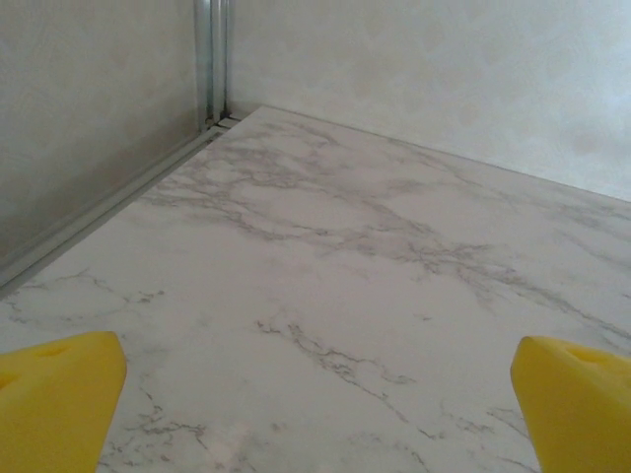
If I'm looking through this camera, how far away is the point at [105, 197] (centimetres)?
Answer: 33.4 centimetres.
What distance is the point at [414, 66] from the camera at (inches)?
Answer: 16.9 inches.
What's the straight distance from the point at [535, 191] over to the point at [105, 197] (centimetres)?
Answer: 43.9 centimetres.
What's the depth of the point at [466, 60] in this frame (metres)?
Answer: 0.411 metres.
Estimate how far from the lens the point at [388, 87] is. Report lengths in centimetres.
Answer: 45.3 centimetres.
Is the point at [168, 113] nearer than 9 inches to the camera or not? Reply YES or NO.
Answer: NO.
